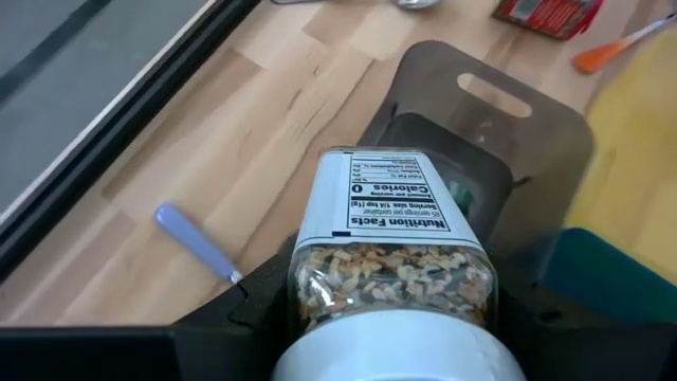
Find the depth of the point at [151, 255]. I need it in inches. No need to be exact. -> 11 inches, roughly.
Find the depth of the point at [299, 185]. I need it in inches. No need to be exact. -> 11 inches, roughly.
Find the depth of the point at [626, 121]. I need it in inches. No need to be exact. -> 12 inches, roughly.
Find the depth of the point at [455, 162]. I need it in inches. No need to be exact. -> 12 inches, roughly.
